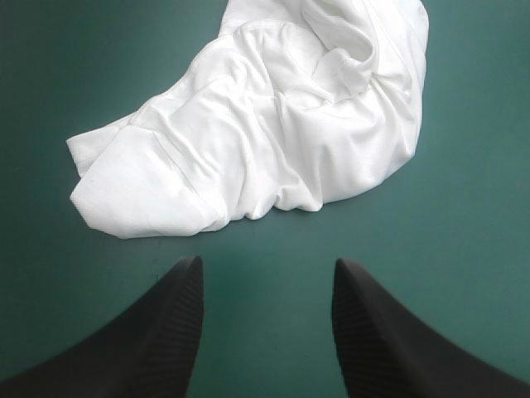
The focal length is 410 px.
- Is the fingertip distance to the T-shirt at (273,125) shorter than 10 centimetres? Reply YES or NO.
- NO.
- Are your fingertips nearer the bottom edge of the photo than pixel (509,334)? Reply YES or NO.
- NO.
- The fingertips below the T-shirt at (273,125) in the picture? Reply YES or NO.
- YES.
